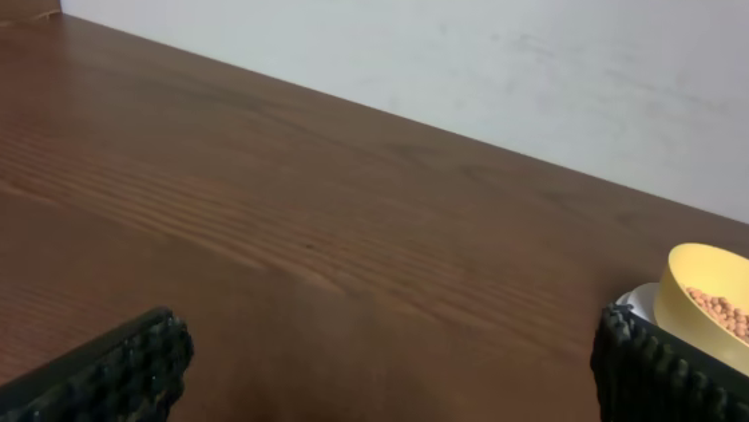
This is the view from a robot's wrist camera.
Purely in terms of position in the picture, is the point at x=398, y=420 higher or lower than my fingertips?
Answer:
Lower
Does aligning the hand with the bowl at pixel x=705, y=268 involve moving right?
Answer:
Yes
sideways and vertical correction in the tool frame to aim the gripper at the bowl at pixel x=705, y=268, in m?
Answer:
0.25 m right, 0.14 m down
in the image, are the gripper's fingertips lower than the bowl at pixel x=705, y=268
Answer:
Yes
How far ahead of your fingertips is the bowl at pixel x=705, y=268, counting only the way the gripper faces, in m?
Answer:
0.21 m
